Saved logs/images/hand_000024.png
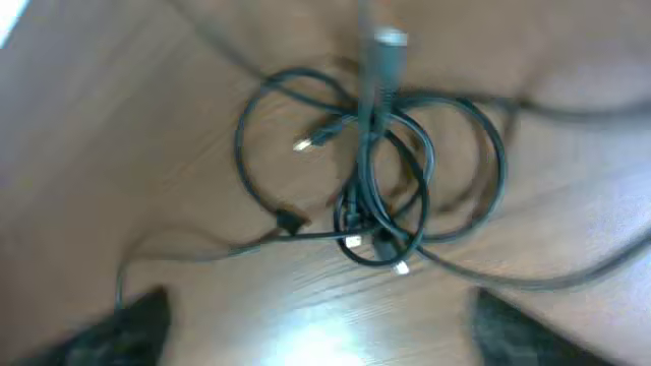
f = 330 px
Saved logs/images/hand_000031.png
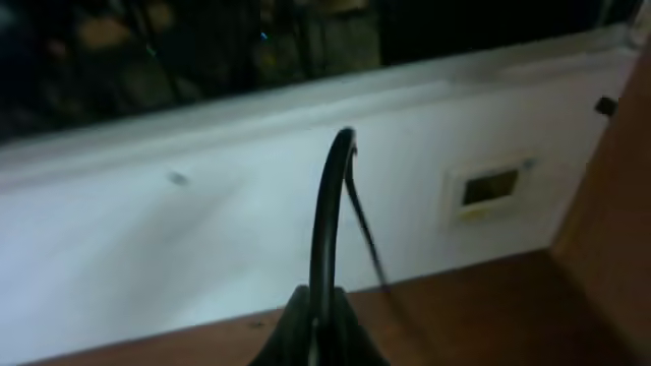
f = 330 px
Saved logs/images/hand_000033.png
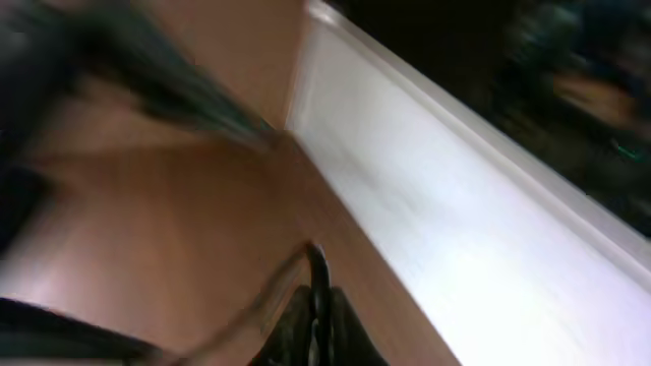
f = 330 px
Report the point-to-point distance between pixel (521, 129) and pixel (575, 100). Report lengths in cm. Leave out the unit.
35.4
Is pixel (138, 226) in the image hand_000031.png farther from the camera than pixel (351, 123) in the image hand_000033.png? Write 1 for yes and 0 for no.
0
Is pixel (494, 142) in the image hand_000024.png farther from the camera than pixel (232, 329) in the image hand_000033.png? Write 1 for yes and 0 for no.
0
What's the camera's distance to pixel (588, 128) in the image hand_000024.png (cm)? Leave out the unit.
20.7
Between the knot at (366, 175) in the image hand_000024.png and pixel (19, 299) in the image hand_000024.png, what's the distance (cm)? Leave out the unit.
58.6
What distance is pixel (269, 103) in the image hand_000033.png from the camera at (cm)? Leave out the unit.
100.1
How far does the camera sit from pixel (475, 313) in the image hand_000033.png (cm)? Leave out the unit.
60.6
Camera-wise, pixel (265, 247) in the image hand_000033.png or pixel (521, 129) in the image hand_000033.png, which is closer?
pixel (265, 247) in the image hand_000033.png
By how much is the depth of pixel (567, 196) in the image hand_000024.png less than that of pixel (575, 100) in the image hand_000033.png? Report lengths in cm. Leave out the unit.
195.6
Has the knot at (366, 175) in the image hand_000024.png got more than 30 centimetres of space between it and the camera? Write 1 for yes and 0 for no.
0
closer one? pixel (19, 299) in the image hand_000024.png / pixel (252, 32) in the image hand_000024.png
pixel (252, 32) in the image hand_000024.png
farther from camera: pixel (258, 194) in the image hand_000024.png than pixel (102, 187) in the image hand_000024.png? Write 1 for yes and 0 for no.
0
